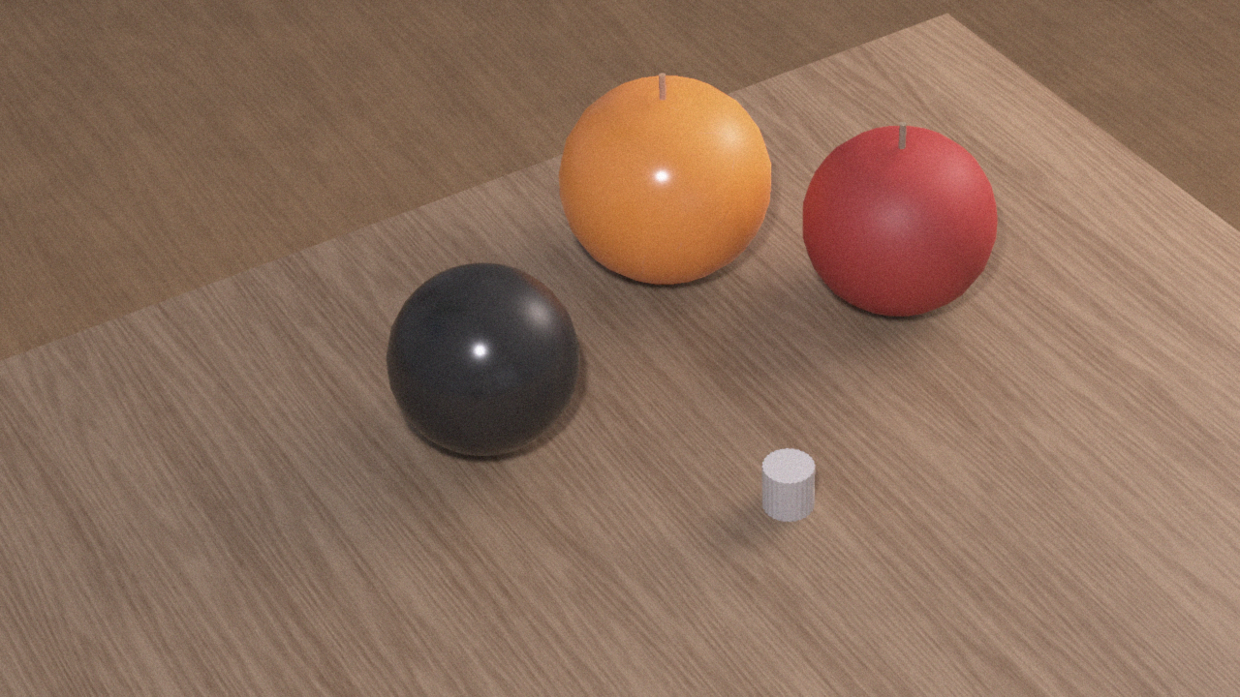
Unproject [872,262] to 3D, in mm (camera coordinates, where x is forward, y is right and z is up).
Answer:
(958, 89, 30)

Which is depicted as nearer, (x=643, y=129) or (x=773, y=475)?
(x=773, y=475)

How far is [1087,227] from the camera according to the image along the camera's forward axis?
1034 millimetres

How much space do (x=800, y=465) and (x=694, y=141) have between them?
0.134m

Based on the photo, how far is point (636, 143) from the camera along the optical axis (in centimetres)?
97.0

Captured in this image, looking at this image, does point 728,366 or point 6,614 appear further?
point 728,366

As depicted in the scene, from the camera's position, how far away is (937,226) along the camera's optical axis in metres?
0.953

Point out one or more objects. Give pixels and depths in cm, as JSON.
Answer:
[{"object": "cap", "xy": [788, 485], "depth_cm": 90.2}]

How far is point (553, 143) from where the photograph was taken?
7.459ft

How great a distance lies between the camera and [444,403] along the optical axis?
90.5 centimetres

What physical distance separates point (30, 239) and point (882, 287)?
135.8 centimetres

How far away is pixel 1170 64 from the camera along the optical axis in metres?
2.334

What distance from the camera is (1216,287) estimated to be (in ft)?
3.291

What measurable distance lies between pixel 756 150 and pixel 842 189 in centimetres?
4.1

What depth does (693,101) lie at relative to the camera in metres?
0.982

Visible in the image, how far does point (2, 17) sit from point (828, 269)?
64.58 inches

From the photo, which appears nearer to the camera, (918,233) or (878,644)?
(878,644)

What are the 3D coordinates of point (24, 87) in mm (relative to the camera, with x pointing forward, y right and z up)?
(2368, -522, 229)
